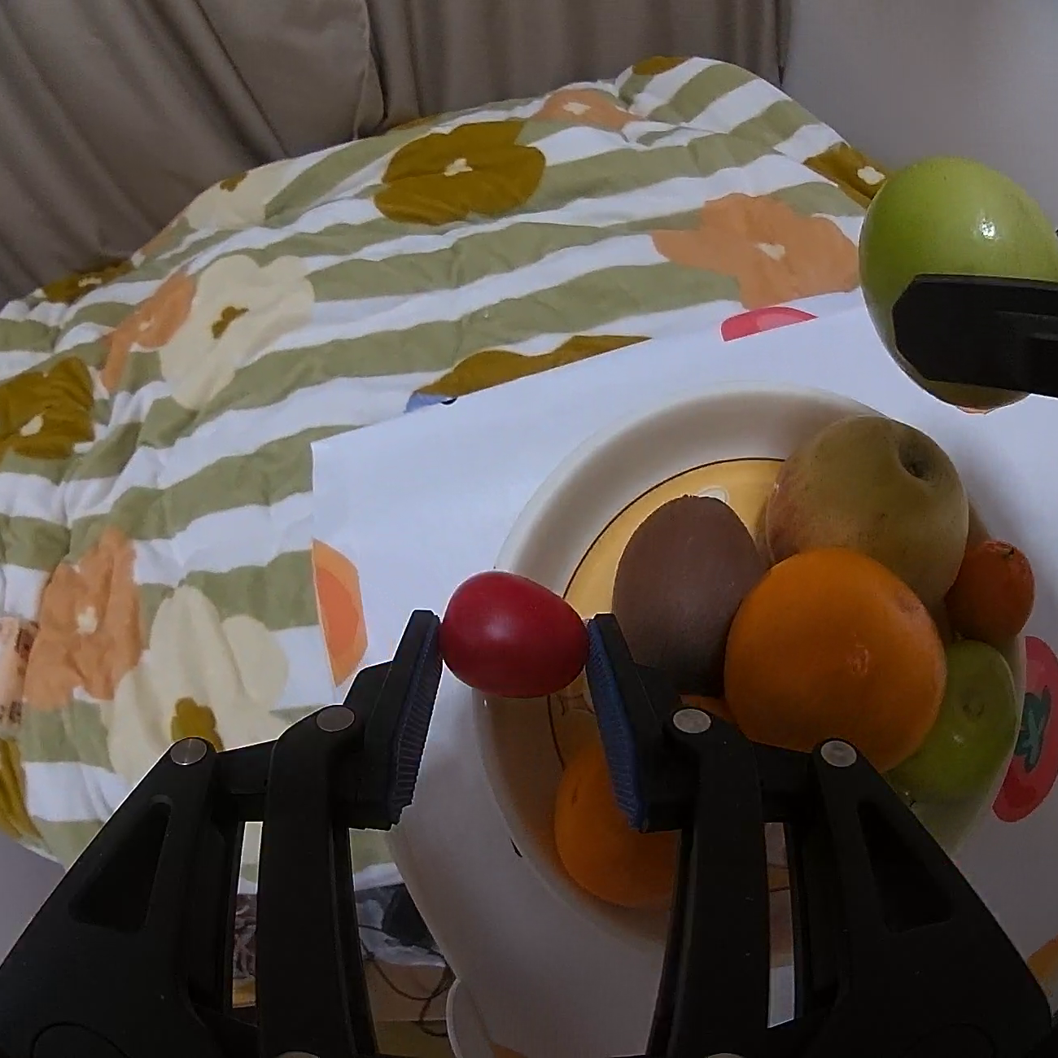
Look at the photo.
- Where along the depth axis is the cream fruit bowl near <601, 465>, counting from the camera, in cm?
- 16.5 centimetres
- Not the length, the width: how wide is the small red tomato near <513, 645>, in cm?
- 3.5 centimetres
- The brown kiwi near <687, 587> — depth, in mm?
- 132 millimetres
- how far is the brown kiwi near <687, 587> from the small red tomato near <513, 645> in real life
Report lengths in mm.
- 55 millimetres
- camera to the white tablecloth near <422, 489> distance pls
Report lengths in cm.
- 20.9 centimetres
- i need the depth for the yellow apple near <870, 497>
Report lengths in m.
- 0.110 metres
